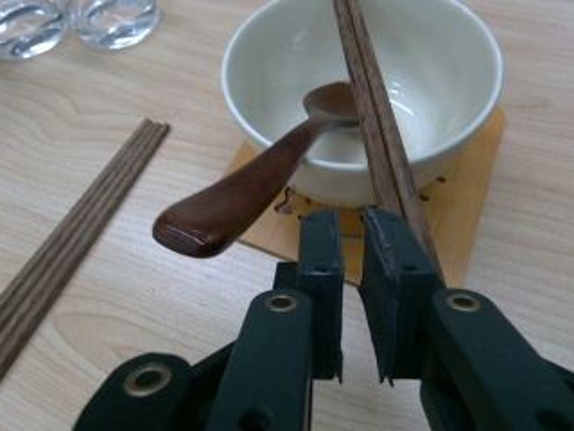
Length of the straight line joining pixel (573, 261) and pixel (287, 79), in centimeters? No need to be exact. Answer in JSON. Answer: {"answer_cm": 17}
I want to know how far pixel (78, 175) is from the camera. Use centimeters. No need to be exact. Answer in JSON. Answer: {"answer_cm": 25}
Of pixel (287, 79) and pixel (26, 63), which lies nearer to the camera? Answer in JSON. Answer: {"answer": "pixel (287, 79)"}
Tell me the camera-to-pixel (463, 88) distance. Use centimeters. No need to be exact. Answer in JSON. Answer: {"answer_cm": 18}
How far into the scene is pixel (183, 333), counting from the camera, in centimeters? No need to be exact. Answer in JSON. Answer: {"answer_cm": 19}
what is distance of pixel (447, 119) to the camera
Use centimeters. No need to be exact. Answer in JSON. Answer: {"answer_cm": 19}
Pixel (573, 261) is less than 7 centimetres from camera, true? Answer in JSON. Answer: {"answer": false}
